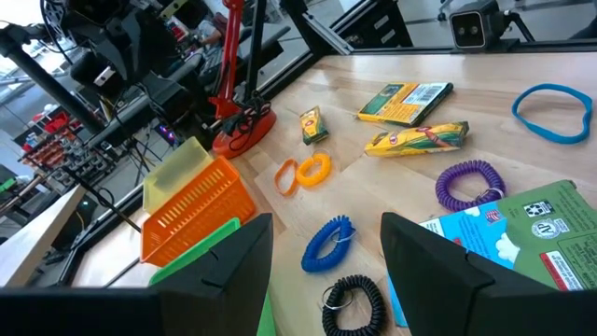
### what in-plane offset gets the end effector aligned with the black coil at <355, 281> in the wrist cam view
Lining up the fingers on the black coil at <355, 281> means moving them 1 inch to the right and 4 inches down.

### Where does the yellow crayon box at <432, 139> sit laterally compared with the fingertips?
Compared with the fingertips, the yellow crayon box at <432, 139> sits off to the side by 4 inches to the right.

### How far is the black coil at <355, 281> in front of your fingers, counting only the gripper's forward direction?
Projected onto the approach axis, the distance from the fingertips to the black coil at <355, 281> comes to 4 inches.

### Quick check: fingertips to the yellow crayon box at <432, 139>, along the approach axis, how far?
The approach depth from the fingertips to the yellow crayon box at <432, 139> is about 7 inches.

